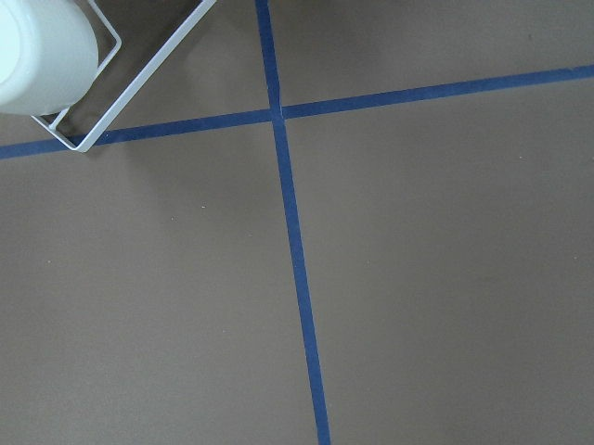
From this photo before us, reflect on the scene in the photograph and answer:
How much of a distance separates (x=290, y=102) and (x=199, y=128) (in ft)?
0.239

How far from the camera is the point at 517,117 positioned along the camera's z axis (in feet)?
1.113

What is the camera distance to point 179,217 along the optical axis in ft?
1.099

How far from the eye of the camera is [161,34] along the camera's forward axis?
32.6 centimetres

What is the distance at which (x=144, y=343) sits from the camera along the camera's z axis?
1.112 feet

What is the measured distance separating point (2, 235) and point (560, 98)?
0.448m

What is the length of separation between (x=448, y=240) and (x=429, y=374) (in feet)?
0.356

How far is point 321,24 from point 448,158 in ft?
0.469

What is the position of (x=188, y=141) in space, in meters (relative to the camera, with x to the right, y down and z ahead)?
(-0.084, -0.065, 0.333)

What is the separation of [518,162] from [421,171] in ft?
0.254

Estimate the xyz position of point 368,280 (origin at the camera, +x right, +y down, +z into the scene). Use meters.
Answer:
(0.056, 0.044, 0.342)

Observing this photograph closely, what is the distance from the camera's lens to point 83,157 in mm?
331

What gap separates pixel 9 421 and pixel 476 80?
0.455m

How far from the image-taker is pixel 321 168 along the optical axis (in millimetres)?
337

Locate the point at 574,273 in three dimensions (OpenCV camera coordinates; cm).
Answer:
(22.3, 3.9, 34.6)

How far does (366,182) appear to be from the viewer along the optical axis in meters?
0.338

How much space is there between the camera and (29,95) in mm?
188

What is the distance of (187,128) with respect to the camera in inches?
13.05
